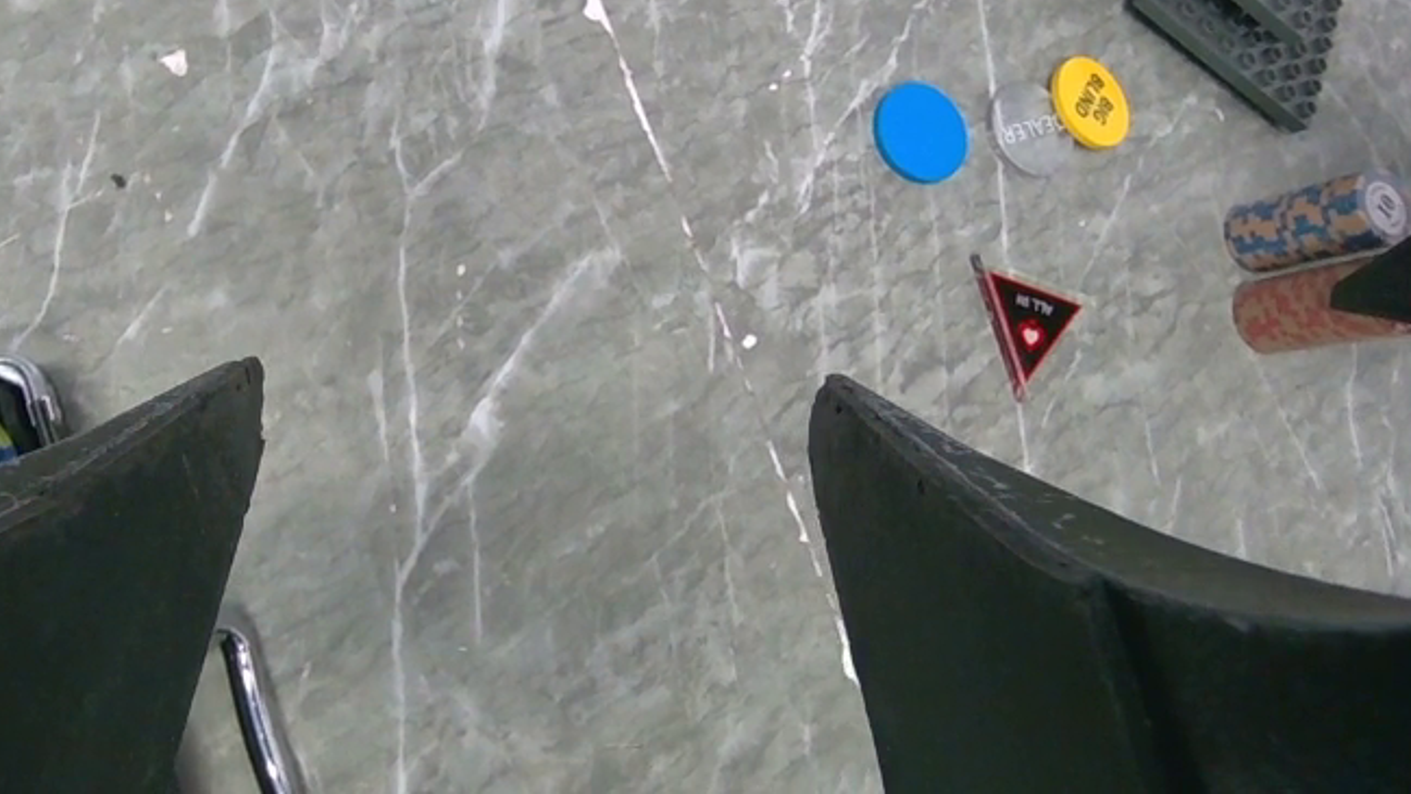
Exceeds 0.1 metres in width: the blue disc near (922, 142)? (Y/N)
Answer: N
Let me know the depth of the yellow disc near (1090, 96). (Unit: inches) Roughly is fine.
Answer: That's 19 inches.
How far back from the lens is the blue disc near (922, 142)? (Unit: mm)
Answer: The camera is 451 millimetres from the blue disc near (922, 142).
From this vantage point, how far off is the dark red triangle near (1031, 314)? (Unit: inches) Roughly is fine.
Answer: I'd estimate 18 inches.
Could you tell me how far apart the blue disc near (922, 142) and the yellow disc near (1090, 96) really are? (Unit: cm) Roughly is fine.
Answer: Just about 11 centimetres.
